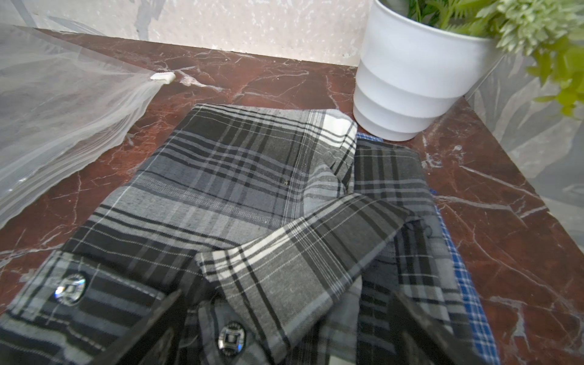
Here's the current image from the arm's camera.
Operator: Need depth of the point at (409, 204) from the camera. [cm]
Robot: The camera is 14.9 cm from the point at (409, 204).
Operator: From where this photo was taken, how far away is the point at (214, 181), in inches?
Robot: It's about 5.9 in away.
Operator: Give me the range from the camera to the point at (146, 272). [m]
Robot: It's 0.107 m away.
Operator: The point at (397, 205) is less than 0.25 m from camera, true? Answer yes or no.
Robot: yes
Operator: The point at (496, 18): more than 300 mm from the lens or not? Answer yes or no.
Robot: no
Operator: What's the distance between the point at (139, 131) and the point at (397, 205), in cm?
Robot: Roughly 26.9 cm.
